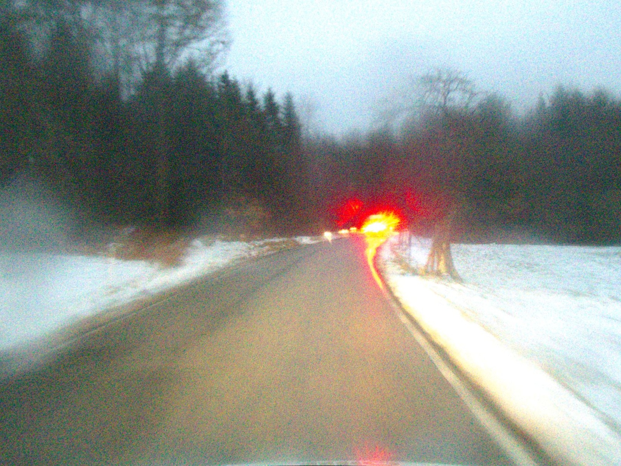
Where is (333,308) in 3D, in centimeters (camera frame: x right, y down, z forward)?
(43, 139, 1206)

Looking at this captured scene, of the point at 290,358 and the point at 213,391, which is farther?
the point at 290,358

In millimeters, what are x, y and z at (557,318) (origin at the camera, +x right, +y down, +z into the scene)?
(4935, 1622, 12479)

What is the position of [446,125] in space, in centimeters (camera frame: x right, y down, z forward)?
(482, -363, 2213)

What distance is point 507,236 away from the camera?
6553cm

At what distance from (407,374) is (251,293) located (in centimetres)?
854

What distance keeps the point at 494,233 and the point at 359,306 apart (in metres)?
55.7

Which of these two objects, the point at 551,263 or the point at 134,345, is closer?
the point at 134,345

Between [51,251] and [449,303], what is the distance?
92.6 ft

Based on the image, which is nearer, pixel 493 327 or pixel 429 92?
pixel 493 327

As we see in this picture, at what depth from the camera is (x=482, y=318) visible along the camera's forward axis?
37.2 feet

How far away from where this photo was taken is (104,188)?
60.4 m

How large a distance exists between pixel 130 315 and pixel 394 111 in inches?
553

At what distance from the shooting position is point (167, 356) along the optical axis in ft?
25.9

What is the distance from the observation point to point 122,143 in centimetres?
5974

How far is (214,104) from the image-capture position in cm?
7274

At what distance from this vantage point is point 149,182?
6056 centimetres

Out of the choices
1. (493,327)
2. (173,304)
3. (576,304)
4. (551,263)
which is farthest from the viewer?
(551,263)

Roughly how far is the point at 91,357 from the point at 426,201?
1819 cm

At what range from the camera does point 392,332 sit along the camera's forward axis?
930 cm

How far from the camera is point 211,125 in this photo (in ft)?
228

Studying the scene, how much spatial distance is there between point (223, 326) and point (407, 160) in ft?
54.2

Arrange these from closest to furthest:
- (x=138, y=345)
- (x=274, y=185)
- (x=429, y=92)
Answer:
(x=138, y=345) < (x=429, y=92) < (x=274, y=185)
